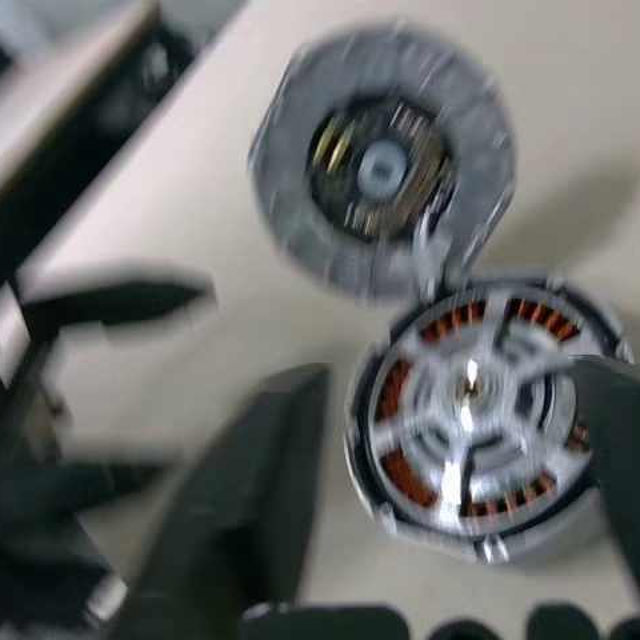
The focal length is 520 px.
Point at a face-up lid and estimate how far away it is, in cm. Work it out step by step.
Position in the image: (384, 156)
Opposite edges: (326, 278), (444, 42)
Apparent size = √((444 - 326)² + (278 - 42)²) = 264 px
True size ≈ 8.7 cm
Depth = focal length · true size / apparent size = 520 · 8.7 / 264 = 17.1 cm
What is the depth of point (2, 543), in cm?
14.4
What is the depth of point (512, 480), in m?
0.136
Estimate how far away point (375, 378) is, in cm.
17.1
